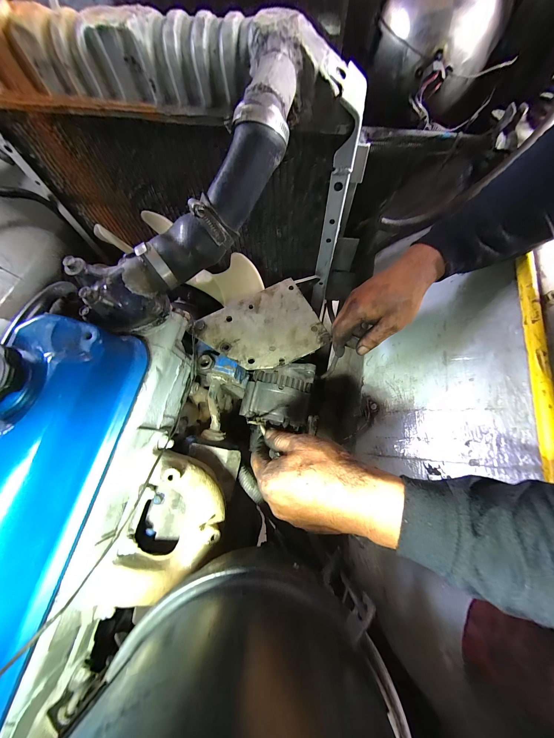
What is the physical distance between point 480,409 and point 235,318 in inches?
14.16

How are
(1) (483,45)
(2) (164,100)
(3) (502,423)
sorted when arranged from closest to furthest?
(3) (502,423), (2) (164,100), (1) (483,45)

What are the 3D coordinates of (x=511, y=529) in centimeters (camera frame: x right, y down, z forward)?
(14.8, 10.2, 15.5)

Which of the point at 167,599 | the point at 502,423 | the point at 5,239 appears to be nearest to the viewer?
the point at 167,599

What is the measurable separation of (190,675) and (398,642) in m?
0.234

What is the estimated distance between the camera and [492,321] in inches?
12.39

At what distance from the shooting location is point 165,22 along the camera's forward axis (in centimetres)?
26.6

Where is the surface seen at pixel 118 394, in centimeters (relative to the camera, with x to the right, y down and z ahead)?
(-17.5, 2.8, 26.9)

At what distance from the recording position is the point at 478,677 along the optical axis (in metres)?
0.186

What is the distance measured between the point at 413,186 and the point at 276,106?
39.5 cm

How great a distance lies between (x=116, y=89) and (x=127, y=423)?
419mm

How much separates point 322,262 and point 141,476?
455 mm

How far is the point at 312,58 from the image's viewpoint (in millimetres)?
252

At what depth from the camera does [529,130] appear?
1.263ft

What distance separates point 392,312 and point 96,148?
1.712 feet

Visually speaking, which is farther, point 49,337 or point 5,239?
point 5,239

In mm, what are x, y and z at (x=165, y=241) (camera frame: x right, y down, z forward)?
(-125, -143, 274)

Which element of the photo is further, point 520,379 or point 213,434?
point 213,434

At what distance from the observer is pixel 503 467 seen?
25.4 cm

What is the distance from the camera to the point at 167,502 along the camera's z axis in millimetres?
349

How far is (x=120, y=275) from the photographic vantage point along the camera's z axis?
0.274 metres

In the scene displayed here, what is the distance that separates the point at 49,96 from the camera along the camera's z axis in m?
0.330

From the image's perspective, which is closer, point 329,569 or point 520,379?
point 329,569
